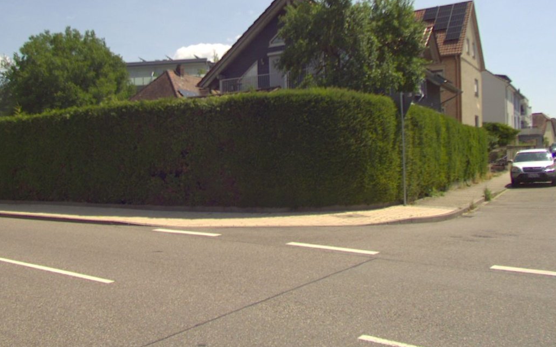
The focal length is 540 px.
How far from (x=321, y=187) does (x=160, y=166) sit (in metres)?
3.98

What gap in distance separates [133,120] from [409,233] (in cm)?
701

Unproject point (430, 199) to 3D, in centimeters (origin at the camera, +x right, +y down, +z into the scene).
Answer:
(475, 78, 1830)

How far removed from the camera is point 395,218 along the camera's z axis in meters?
12.8

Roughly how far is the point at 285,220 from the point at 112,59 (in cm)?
5338

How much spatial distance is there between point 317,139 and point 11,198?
9.44 meters

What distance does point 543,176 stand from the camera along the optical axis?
2587cm

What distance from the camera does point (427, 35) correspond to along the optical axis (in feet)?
66.9

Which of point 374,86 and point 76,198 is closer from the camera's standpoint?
point 76,198

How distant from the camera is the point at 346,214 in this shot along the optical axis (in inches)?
541

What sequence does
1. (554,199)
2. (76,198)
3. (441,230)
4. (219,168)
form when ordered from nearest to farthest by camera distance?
1. (441,230)
2. (219,168)
3. (76,198)
4. (554,199)

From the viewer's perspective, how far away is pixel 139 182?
13.3 m

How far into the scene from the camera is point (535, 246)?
9.34 m

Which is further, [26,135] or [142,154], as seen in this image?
[26,135]

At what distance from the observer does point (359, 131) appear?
14.2 meters

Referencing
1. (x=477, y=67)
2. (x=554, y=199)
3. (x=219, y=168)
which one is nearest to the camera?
(x=219, y=168)

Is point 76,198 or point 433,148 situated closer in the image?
point 76,198

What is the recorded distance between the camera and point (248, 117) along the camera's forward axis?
1305 centimetres

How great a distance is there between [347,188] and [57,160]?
794 cm

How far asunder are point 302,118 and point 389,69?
9177mm

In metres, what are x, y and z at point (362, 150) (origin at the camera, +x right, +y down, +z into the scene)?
(2.10, -0.57, 14.26)

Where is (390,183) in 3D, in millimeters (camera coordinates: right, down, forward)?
(2969, 255, 15376)

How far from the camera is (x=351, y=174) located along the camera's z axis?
46.4ft
